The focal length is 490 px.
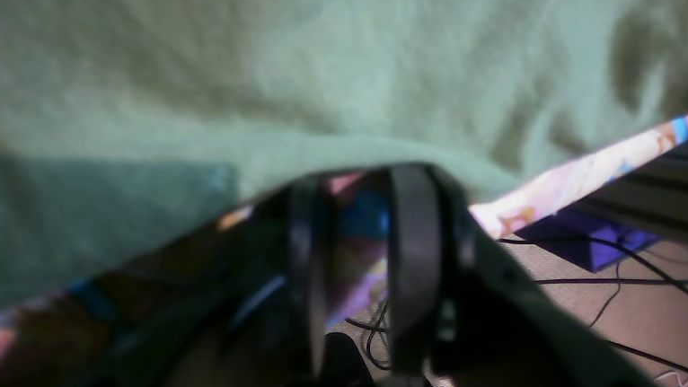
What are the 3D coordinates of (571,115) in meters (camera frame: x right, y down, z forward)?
(0.057, -0.020, 0.121)

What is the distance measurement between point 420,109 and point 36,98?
0.072 meters

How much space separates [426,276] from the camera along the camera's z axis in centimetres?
8.5

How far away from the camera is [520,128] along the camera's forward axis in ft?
0.383

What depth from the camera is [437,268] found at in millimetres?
85

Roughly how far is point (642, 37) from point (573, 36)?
0.023 metres

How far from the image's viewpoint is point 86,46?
0.287 ft

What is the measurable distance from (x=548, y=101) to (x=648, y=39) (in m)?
0.034

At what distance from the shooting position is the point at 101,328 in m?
0.099

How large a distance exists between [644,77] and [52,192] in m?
0.139

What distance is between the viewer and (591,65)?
12.0 centimetres

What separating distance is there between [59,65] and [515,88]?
0.091 m

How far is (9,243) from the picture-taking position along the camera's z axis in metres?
0.090

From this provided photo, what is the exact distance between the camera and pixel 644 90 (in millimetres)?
127

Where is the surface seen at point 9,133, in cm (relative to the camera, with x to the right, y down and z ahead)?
(-5.7, -1.0, 8.7)

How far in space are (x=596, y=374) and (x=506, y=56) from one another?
0.074m

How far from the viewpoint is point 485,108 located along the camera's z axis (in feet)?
0.368

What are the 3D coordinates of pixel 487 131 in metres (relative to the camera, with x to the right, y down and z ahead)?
(0.034, -0.014, 0.114)
